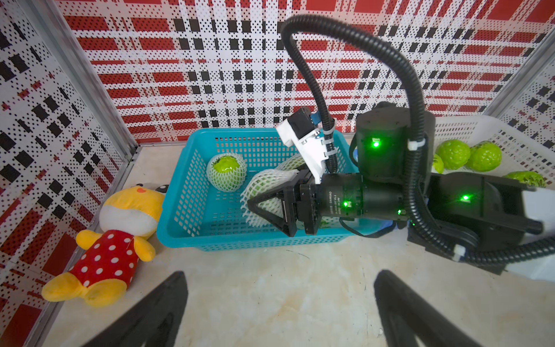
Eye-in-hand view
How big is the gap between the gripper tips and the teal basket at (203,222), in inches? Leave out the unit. 13.6
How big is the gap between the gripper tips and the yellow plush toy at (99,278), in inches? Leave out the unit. 13.2
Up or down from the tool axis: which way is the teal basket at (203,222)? down
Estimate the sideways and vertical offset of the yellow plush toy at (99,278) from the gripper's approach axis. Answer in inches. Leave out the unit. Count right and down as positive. [-10.3, 6.6]
